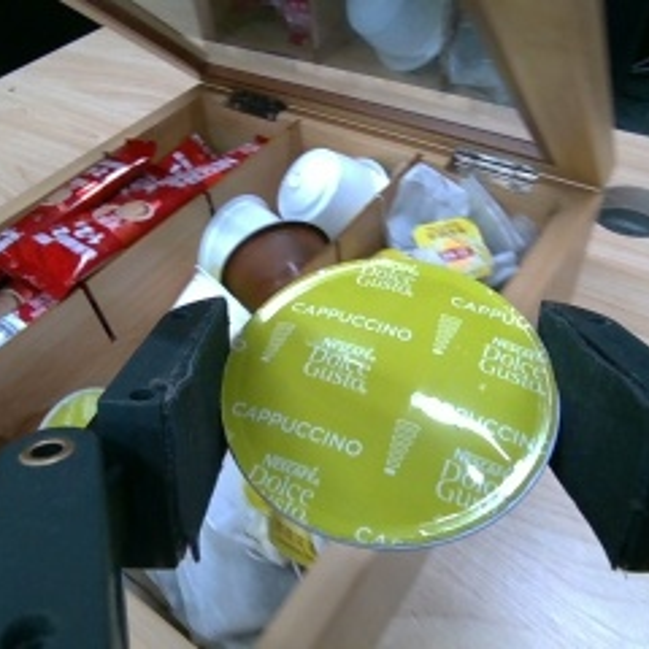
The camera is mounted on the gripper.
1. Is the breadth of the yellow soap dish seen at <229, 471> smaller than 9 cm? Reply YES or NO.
Not found.
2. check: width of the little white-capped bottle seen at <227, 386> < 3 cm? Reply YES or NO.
No little white-capped bottle visible.
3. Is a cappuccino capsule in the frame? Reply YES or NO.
YES.
